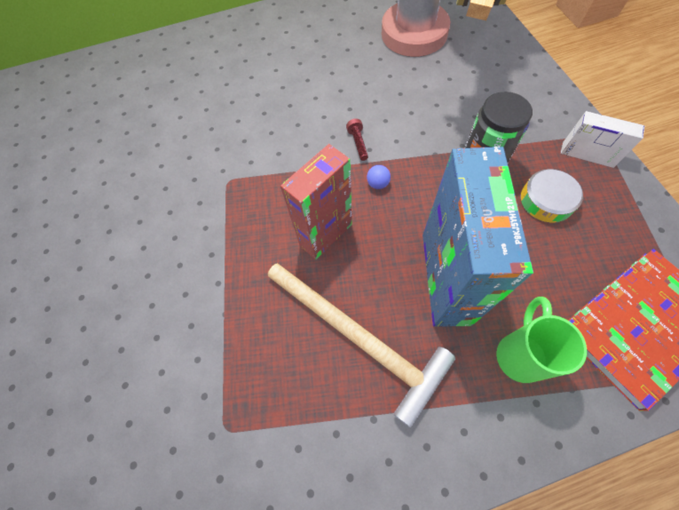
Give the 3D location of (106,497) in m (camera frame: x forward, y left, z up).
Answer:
(0.476, 0.301, -0.312)

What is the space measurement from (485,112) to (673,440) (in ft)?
3.541

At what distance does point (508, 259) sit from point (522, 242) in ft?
0.083

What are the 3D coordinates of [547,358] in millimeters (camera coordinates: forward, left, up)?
(515, -286, -143)

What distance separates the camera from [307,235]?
1.744 feet

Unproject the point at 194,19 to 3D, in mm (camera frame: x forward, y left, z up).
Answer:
(865, 336, 544)

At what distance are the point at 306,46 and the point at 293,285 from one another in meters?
0.556

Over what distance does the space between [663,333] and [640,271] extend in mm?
92

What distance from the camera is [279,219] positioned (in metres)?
0.634

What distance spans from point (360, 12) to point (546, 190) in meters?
0.583

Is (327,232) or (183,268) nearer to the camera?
(327,232)

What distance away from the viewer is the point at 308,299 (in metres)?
0.548

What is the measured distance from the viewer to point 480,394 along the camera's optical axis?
508 millimetres

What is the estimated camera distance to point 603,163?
0.648 metres

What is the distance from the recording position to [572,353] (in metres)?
0.453

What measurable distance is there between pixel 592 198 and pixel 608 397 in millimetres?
317

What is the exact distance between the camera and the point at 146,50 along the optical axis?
828 mm

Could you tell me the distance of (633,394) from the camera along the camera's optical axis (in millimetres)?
484

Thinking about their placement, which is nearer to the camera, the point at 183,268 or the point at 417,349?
the point at 417,349

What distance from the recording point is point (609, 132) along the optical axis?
1.952 feet
